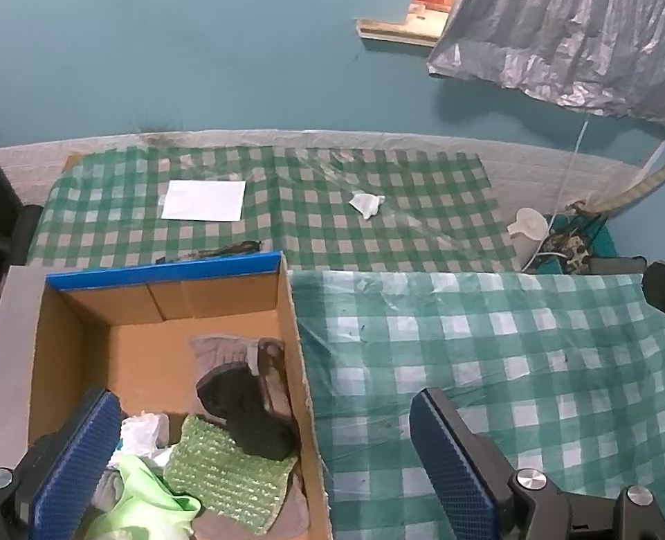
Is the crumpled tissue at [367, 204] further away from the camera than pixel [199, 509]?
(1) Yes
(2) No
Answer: 1
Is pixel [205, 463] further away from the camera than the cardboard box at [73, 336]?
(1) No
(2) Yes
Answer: 1
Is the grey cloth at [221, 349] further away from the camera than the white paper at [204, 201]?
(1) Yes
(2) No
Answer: 2
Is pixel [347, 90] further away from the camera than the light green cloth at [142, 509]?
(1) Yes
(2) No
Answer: 1
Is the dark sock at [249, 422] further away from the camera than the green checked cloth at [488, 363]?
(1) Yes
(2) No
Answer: 2
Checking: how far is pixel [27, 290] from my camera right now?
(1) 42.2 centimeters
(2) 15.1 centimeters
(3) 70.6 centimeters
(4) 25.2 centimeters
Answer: 1
